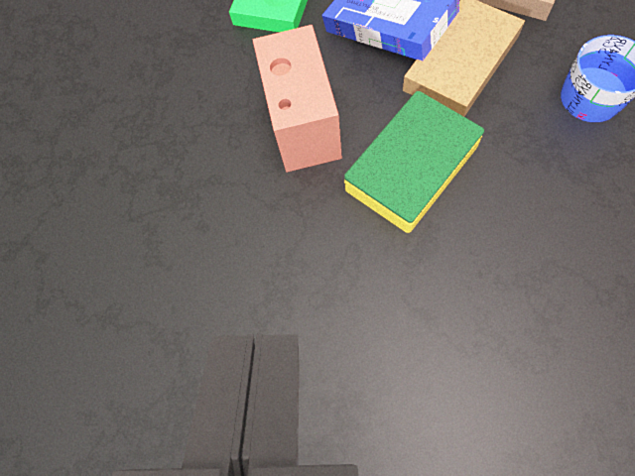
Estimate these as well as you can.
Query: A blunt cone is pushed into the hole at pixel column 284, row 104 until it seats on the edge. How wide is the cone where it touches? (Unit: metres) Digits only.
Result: 0.010
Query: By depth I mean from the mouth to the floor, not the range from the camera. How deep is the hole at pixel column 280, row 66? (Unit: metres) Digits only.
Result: 0.006
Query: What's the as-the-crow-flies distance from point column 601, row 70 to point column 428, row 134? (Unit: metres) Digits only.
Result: 0.163
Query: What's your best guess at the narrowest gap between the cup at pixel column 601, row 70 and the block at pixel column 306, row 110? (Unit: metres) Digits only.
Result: 0.186
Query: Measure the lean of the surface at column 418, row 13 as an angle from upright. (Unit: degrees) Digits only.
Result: 79
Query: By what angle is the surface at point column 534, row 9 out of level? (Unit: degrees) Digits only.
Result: 90
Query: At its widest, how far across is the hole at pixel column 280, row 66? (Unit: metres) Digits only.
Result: 0.016
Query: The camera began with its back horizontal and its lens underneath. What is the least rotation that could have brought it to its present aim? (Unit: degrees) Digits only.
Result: 21
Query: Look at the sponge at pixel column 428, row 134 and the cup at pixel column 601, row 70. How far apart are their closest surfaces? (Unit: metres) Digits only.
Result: 0.079
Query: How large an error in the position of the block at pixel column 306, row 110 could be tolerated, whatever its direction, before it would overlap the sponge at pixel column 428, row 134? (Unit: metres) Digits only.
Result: 0.020
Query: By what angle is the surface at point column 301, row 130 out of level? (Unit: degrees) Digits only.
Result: 90
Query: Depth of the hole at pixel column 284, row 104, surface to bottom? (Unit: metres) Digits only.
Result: 0.010
